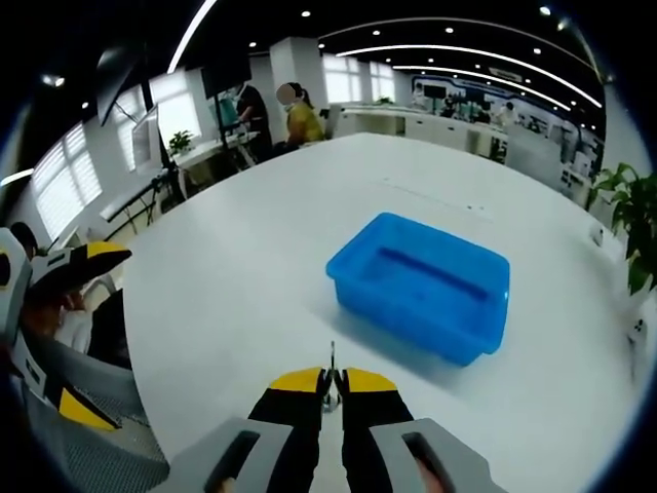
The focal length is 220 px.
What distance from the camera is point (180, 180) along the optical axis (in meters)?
1.48

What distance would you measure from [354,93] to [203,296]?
5.79 meters

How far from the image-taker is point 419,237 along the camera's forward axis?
0.795 feet

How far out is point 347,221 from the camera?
35.1 centimetres

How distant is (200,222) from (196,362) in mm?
341

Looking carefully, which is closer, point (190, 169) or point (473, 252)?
point (473, 252)

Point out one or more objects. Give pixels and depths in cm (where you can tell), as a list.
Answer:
- container (421,282): 23.7 cm
- tweezers (331,357)

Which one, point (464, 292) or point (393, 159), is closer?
point (464, 292)

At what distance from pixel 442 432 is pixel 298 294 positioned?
0.21 m

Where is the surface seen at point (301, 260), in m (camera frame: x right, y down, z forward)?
(-0.040, -0.002, 0.290)

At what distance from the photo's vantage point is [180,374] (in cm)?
17.2

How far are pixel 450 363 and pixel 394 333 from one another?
6.4cm

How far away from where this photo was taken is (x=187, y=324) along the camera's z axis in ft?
0.73

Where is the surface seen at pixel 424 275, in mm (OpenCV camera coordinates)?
(112, 17, 245)

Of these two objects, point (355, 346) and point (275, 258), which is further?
point (275, 258)

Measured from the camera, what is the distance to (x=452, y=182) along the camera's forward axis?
45.5 cm

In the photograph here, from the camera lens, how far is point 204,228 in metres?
0.39

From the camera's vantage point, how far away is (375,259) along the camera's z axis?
0.27 meters
